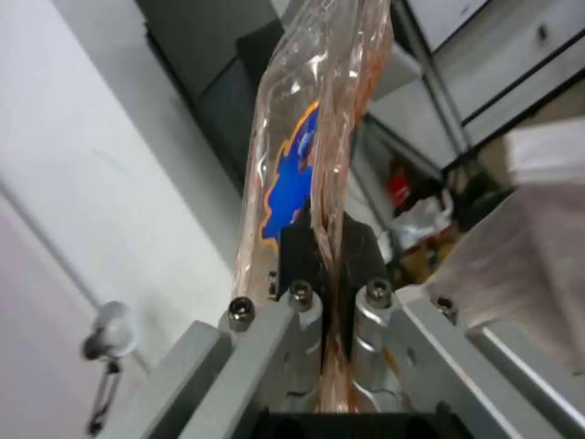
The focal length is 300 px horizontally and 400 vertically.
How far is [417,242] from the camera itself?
1.761 metres

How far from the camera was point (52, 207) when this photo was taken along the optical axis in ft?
3.006

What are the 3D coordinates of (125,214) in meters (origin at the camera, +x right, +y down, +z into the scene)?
(-0.488, -0.016, 0.851)

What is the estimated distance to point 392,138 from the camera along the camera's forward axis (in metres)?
2.613

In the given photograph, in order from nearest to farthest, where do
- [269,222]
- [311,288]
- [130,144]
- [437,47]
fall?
[311,288]
[269,222]
[130,144]
[437,47]

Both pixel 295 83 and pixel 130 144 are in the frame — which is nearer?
pixel 295 83

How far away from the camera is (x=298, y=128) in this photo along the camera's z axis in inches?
5.66

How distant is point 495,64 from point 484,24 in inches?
10.65

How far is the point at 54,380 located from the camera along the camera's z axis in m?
1.031

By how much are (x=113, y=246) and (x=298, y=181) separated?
3.133 feet

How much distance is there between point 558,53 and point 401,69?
188.5 cm

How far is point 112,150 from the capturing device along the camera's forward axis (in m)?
0.782

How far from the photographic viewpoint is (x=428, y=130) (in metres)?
2.732

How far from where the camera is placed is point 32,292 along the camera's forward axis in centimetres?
102.4

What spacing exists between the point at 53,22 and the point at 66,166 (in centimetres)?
28.6

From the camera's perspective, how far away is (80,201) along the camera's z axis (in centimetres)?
87.7

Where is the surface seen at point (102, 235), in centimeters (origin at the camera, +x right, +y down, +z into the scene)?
(-59.2, 3.1, 90.5)

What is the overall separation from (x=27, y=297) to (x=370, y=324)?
133.0cm

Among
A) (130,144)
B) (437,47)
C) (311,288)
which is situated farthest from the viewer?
(437,47)

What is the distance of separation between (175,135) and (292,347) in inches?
33.68

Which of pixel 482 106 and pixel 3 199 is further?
pixel 482 106

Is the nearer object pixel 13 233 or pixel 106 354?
pixel 106 354

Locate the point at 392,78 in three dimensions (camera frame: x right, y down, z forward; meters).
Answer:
(0.527, -0.570, 1.568)
